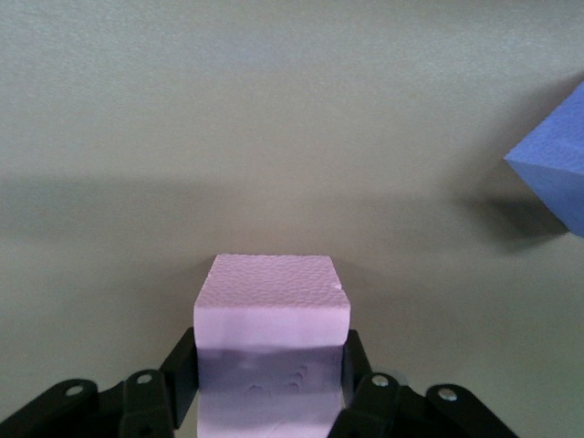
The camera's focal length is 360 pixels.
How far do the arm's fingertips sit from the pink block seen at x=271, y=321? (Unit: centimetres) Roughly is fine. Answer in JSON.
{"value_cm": 4}
